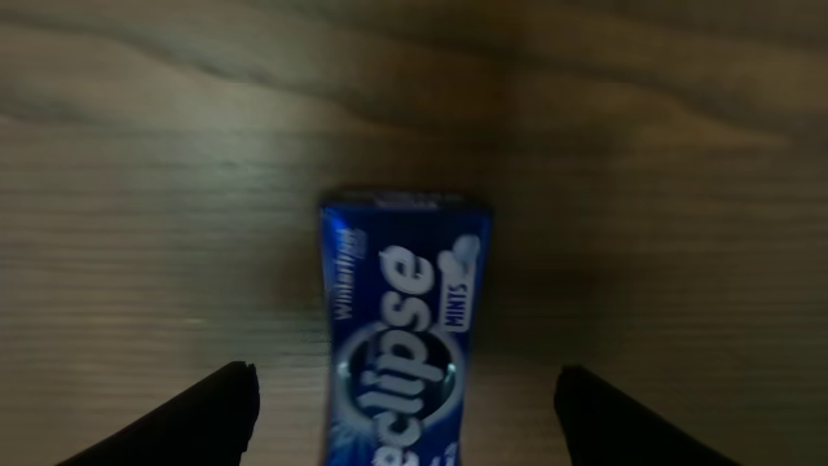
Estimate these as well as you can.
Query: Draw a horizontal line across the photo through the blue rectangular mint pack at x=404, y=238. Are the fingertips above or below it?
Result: In the photo, the fingertips are below the blue rectangular mint pack at x=404, y=238.
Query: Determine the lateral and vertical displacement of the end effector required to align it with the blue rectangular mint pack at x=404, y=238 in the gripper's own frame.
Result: Move 0.2 cm to the left and 2.9 cm up.
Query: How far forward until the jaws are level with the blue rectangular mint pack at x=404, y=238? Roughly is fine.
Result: 1 centimeter ahead.
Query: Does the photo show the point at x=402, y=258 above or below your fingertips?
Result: The point at x=402, y=258 appears above the fingertips in the photo.
